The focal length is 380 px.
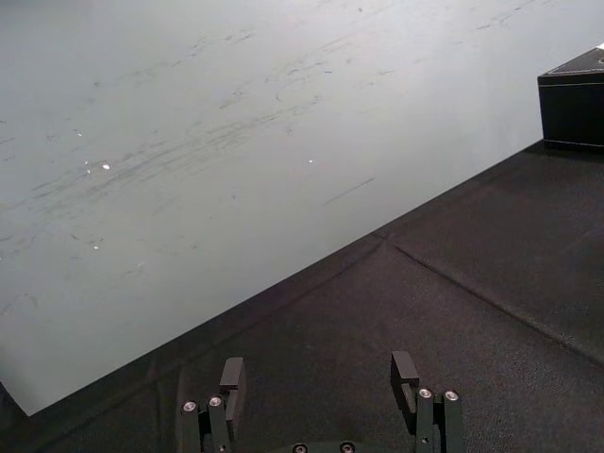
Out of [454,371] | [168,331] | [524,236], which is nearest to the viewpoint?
[454,371]

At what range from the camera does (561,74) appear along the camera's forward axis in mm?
503

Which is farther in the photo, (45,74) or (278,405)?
(45,74)

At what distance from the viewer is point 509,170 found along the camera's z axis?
576 mm

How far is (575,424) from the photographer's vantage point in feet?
0.71

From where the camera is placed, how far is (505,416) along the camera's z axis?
0.800 feet

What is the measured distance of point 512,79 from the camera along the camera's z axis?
2.413 feet

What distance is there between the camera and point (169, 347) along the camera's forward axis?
1.766ft

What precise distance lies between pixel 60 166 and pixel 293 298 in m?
0.41

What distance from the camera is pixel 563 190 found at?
461 mm

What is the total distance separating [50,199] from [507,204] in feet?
2.21

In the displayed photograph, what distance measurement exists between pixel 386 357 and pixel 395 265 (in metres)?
0.15

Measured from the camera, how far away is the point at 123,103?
568 mm

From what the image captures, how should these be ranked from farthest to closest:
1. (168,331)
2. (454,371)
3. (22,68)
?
(168,331)
(22,68)
(454,371)

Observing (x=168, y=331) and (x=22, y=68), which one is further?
(x=168, y=331)

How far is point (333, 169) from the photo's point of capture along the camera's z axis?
0.67 meters

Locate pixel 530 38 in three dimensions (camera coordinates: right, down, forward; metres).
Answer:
(0.437, -0.365, 0.718)

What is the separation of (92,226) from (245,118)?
0.30m

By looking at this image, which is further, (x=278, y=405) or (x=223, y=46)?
(x=223, y=46)

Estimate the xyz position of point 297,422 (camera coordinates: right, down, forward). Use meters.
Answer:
(-0.007, 0.172, 0.328)

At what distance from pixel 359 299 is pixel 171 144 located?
380 millimetres

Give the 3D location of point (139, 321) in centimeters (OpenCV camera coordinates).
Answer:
(-29.1, 16.6, 65.3)

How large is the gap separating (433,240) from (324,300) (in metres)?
0.17
